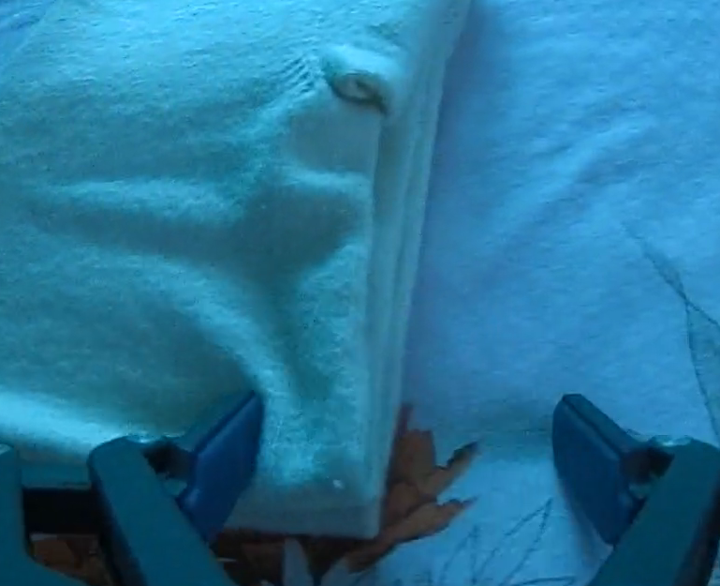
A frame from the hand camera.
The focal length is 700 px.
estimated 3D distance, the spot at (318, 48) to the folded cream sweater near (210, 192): 0.057m.
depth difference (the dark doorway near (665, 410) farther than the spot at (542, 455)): No dark doorway in this image.
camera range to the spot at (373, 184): 0.178m.
